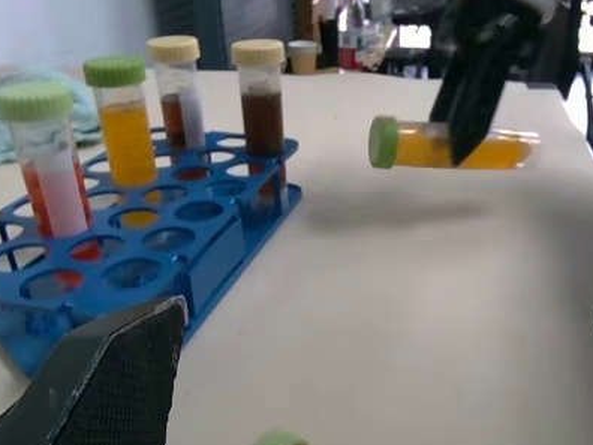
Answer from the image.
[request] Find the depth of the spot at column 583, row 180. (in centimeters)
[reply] About 46.8 centimeters.
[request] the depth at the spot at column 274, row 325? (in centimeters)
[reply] Somewhere near 31.1 centimeters.
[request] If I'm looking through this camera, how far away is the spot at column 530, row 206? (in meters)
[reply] The depth is 0.427 meters.
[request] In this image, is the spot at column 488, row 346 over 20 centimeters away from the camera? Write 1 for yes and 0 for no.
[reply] 1
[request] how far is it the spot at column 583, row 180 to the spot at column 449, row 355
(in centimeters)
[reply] About 26.4 centimeters, straight-line.
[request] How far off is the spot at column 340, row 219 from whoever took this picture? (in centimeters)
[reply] Around 42.1 centimeters.
